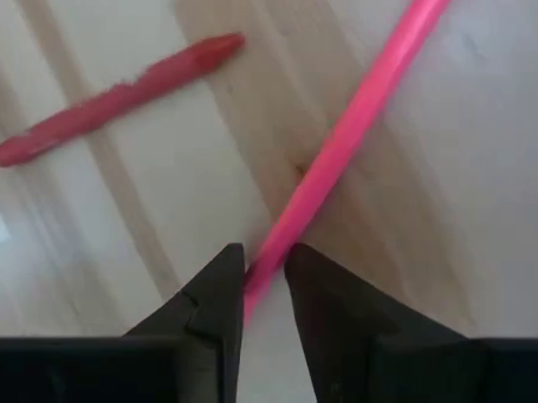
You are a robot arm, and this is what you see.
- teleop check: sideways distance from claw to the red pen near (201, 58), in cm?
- Left 1.9cm.
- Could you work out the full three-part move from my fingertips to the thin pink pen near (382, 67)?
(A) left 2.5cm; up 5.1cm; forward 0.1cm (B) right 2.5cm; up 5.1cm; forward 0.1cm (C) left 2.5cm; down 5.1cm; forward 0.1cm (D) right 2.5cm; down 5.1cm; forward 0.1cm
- B
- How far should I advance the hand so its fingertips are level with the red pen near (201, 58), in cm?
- 1.1cm.
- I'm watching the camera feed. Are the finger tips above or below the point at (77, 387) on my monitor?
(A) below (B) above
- B
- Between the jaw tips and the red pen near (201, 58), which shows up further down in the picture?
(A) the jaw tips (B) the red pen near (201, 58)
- A
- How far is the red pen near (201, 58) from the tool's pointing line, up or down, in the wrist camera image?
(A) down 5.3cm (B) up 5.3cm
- B
